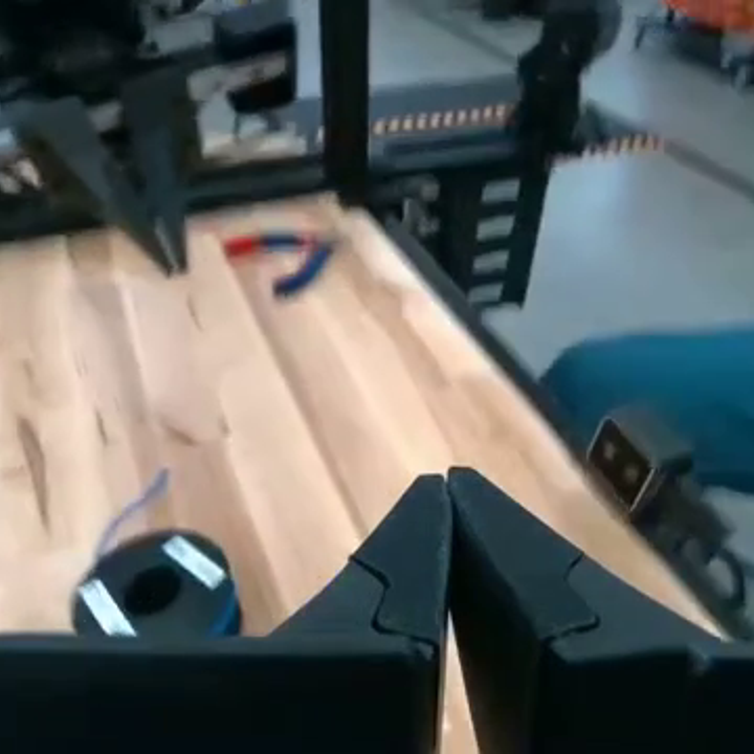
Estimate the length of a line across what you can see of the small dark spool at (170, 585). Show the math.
Actual size ~ 6.9 cm
Endpoints: (80, 585), (233, 585)
Size in pixels = 233 - 80 = 153 px
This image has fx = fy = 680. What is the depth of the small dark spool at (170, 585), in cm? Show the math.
Depth = focal length * actual size / size in pixels = 680 * 6.9 / 153 = 30.7 cm
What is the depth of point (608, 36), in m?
0.69
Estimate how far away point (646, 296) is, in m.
2.00
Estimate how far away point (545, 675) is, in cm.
6.3
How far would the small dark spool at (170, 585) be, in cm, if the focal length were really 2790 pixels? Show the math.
Depth = focal length * actual size / size in pixels = 2790 * 6.9 / 153 = 125.8 cm
